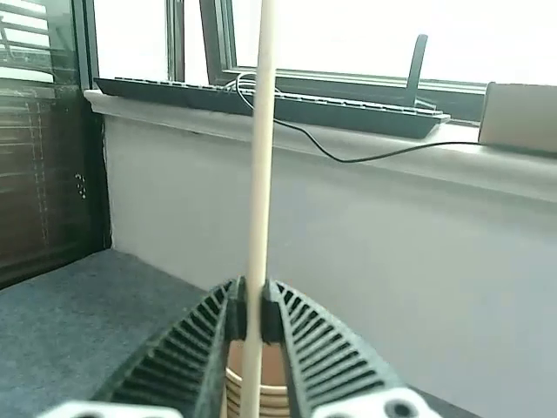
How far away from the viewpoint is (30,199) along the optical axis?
581mm

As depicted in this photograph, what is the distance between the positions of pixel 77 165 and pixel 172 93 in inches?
9.86

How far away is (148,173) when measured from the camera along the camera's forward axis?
0.599 meters

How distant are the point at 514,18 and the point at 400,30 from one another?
0.154 metres

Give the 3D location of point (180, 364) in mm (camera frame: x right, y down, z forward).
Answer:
(-24, 34, 87)

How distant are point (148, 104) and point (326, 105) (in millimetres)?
276

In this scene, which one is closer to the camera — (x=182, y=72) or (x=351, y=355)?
(x=351, y=355)

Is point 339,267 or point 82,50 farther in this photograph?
point 82,50

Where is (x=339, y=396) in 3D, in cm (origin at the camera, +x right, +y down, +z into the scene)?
(1.0, 3.8, 7.9)

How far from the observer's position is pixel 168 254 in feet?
2.038

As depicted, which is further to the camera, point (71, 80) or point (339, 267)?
point (71, 80)

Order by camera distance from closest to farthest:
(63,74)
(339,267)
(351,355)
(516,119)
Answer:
(351,355)
(516,119)
(339,267)
(63,74)

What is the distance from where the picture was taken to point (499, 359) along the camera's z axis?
37.7cm

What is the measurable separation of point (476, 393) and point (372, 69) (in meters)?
0.486

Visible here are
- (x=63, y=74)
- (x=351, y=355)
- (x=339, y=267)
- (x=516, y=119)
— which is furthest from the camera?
(x=63, y=74)

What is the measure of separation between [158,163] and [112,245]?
0.216 m

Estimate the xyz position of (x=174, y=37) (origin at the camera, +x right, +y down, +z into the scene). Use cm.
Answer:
(-19.3, -29.2, 66.7)

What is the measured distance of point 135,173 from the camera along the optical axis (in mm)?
617

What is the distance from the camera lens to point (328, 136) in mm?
382

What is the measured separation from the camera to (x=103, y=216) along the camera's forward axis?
0.674m

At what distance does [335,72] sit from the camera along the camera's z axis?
67.9 centimetres

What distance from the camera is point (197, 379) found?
8.4 cm

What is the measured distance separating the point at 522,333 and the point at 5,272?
665 mm
